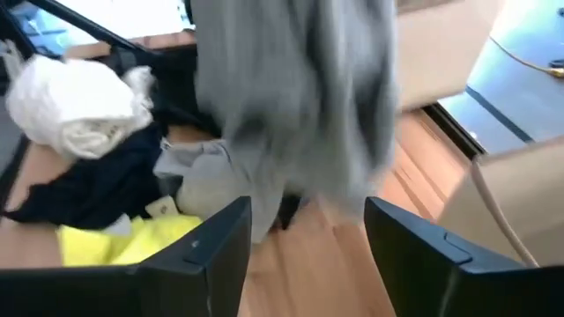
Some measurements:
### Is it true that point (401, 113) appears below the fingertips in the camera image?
No.

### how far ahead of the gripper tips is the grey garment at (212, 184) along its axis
222mm ahead.

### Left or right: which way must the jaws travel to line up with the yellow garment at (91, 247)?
From what I can see, left.

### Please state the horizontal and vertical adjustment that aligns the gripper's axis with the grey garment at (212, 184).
It's 106mm left and 97mm down in the gripper's frame.

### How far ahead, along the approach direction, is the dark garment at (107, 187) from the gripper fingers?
It's 239mm.

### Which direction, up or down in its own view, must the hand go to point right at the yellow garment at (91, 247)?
Move down in the image.

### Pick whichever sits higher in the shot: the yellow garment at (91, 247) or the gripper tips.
The gripper tips are higher in the shot.

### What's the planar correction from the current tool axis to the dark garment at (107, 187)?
Move the gripper 252mm left and 111mm down.

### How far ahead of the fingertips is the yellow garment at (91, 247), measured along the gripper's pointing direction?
Around 124mm forward.

